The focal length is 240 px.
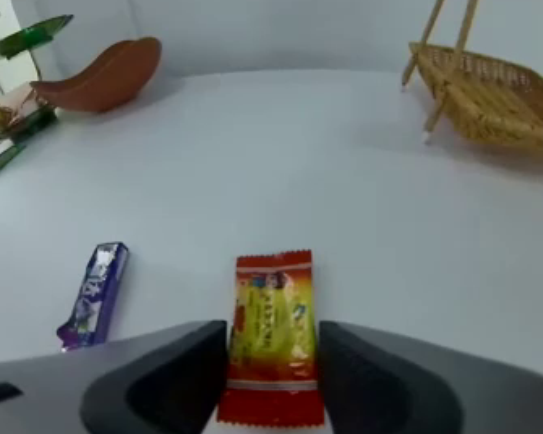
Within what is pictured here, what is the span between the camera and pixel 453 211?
152 mm

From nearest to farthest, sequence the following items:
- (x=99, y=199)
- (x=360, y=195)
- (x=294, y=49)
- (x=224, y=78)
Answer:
(x=360, y=195) < (x=99, y=199) < (x=224, y=78) < (x=294, y=49)

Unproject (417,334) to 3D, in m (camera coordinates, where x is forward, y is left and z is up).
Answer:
(0.106, -0.072, -0.060)

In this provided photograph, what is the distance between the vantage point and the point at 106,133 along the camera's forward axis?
304 mm

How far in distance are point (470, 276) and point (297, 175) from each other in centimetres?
14.0

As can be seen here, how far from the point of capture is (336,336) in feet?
0.28

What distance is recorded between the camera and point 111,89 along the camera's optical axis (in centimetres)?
30.7

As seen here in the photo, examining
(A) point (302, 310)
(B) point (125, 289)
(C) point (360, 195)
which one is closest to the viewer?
(A) point (302, 310)

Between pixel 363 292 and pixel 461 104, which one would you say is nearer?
pixel 363 292

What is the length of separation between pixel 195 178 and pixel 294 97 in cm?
18.6

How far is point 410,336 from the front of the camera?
106 mm

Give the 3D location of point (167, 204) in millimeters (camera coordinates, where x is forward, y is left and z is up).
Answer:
(188, 83, 9)

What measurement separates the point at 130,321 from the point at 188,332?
66 millimetres

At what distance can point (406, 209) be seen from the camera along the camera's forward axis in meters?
0.16

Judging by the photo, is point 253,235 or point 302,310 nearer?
point 302,310

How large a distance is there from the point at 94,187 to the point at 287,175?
195mm

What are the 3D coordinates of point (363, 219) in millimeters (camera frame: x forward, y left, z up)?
(158, -62, -2)

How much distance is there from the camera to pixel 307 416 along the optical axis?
83 millimetres

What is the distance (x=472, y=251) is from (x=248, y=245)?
0.14 metres

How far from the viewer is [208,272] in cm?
14.4

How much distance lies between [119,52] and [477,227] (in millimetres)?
641

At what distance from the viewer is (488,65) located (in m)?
0.25

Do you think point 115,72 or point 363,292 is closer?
point 363,292
